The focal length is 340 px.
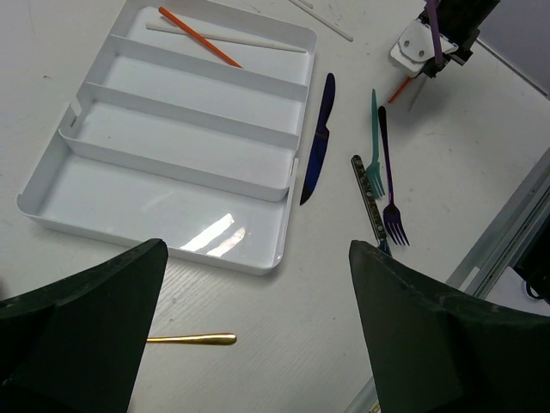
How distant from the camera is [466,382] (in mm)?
64

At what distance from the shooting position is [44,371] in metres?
0.072

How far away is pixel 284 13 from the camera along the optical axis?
0.534 meters

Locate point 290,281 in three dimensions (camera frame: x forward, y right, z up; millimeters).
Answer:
(381, 25, -81)

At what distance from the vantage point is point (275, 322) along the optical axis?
1.189ft

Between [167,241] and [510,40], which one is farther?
[510,40]

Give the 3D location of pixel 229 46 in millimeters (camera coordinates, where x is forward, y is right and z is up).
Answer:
(488, -56, 237)

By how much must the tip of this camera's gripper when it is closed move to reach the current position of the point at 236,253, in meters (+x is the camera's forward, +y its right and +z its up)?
(0.230, -0.030, -0.032)

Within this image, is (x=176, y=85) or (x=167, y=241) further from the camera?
(x=176, y=85)

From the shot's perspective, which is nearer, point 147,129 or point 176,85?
point 147,129

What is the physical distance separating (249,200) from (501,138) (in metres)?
0.403

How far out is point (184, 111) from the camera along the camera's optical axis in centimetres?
41.6

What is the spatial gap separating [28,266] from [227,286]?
205mm

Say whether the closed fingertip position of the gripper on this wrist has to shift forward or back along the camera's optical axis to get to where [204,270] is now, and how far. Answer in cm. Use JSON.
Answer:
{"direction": "forward", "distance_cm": 22.1}

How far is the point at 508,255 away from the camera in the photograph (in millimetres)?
433

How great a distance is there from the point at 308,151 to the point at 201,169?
0.142m

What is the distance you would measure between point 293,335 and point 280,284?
56 millimetres

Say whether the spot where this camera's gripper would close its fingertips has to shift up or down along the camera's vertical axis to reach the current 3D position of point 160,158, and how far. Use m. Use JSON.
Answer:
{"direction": "up", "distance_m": 0.078}

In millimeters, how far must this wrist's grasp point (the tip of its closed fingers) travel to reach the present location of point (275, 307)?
237

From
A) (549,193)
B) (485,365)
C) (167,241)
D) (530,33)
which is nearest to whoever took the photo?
(485,365)

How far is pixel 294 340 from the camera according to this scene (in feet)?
1.178

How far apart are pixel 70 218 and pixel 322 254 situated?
0.285 metres

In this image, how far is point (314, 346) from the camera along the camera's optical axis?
360mm

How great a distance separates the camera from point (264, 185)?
1.261ft

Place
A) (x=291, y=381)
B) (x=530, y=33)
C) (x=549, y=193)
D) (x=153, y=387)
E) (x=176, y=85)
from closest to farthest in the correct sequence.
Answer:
(x=153, y=387) < (x=291, y=381) < (x=176, y=85) < (x=549, y=193) < (x=530, y=33)

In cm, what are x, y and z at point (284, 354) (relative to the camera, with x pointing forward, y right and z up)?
(35.2, 1.6, -15.2)

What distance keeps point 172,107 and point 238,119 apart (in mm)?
84
